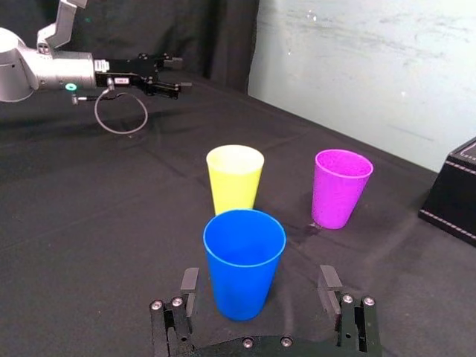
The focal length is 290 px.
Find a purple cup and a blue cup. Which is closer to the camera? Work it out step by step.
Purple cup: pixel (351, 169), depth ≈ 35.7 cm
Blue cup: pixel (243, 239), depth ≈ 26.6 cm
Compare the depths: 26.6 < 35.7
Closer to the camera: blue cup
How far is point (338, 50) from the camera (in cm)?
82.8
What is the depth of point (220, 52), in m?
0.98
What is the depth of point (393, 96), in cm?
74.9
